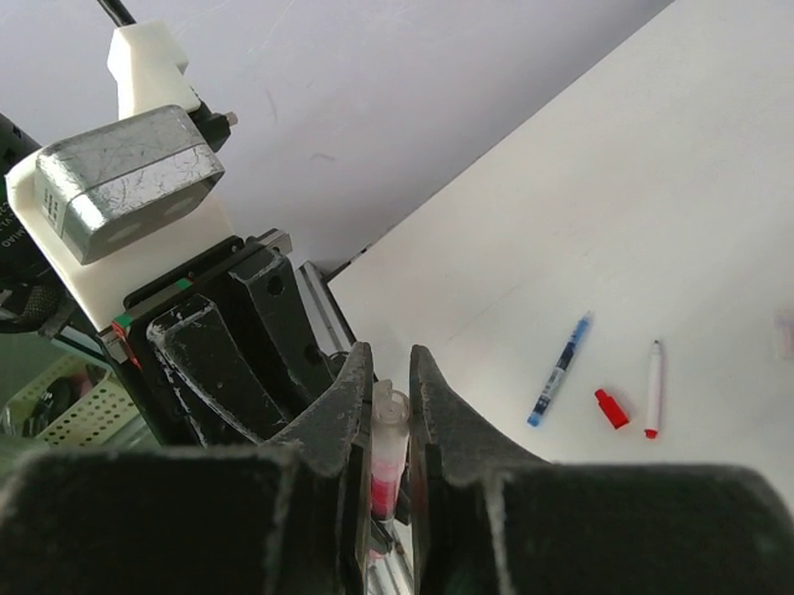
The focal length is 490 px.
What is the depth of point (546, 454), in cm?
41.5
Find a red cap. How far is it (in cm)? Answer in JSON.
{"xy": [609, 409], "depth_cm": 39.9}
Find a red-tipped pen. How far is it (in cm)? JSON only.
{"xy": [653, 388], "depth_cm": 39.4}
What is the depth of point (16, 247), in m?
0.18
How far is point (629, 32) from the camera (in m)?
0.73
